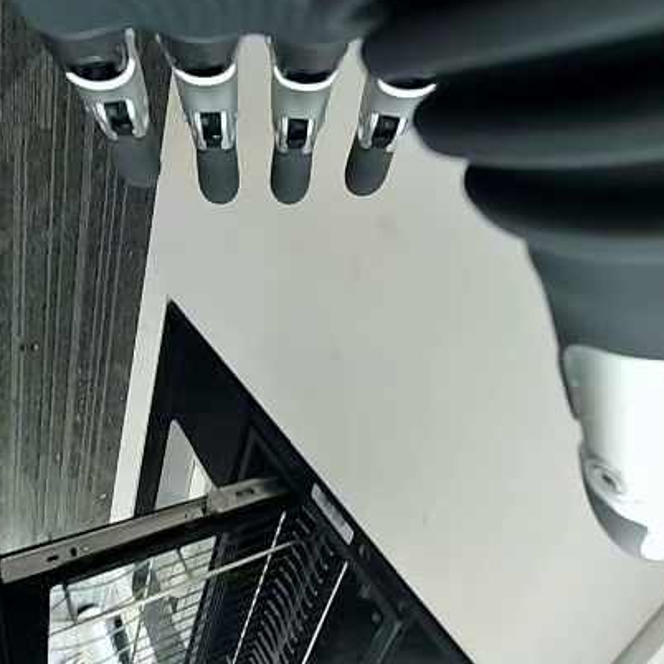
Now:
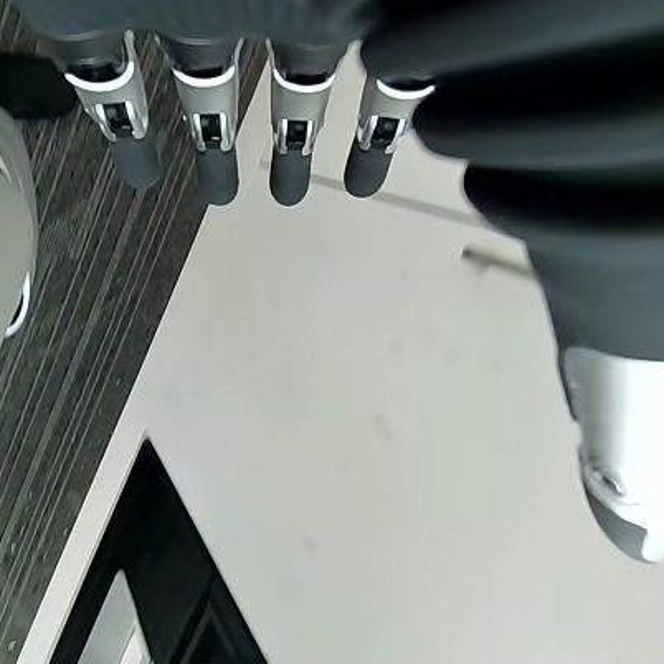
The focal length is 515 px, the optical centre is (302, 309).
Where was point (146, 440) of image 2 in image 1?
[169, 300]
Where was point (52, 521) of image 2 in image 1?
[106, 390]
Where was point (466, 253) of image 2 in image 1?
hidden
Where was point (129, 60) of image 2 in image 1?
on the gripper
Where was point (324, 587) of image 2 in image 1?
[346, 391]
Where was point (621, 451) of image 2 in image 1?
on the gripper
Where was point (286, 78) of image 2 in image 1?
on the gripper
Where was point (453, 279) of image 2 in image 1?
hidden
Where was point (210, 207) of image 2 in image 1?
hidden
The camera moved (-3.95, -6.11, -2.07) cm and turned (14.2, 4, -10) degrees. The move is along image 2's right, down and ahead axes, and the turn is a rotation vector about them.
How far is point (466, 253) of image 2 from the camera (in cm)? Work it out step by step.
Same point in image 1: hidden, so can't triangulate
Depth: about 49.8 cm
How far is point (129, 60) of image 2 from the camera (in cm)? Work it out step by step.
Same point in image 1: it moves with the camera, so can't triangulate
Depth: about 10.1 cm
